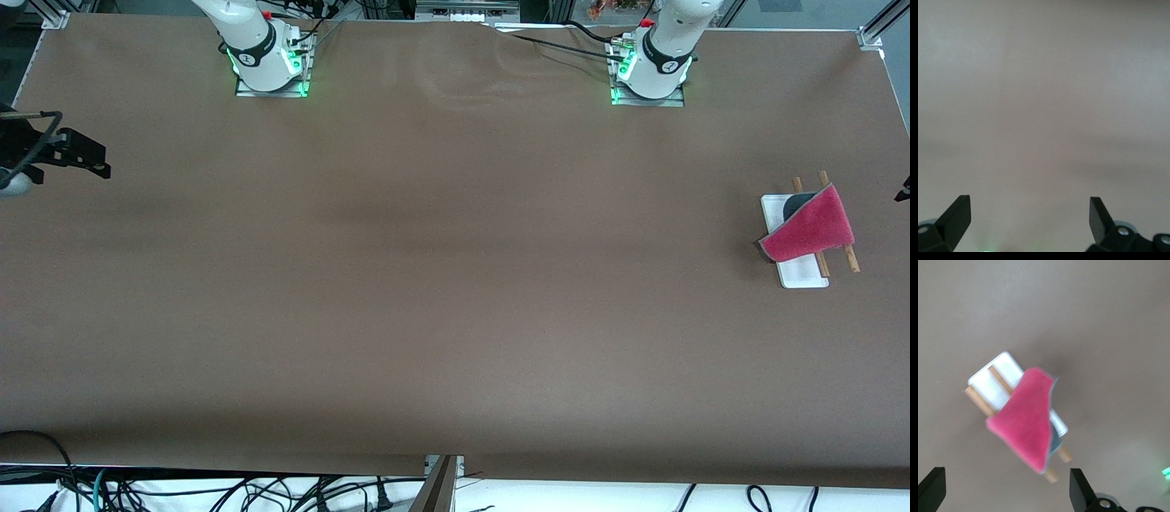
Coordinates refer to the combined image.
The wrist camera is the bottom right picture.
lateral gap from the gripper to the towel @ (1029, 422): 21 mm right
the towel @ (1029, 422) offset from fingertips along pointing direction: 160 mm
